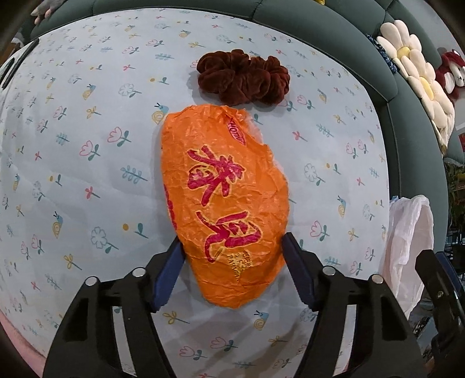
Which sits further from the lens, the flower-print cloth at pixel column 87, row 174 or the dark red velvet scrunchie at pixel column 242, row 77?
dark red velvet scrunchie
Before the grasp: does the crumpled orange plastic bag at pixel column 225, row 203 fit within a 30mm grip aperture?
no
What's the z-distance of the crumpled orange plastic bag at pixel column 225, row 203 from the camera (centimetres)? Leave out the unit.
9.9
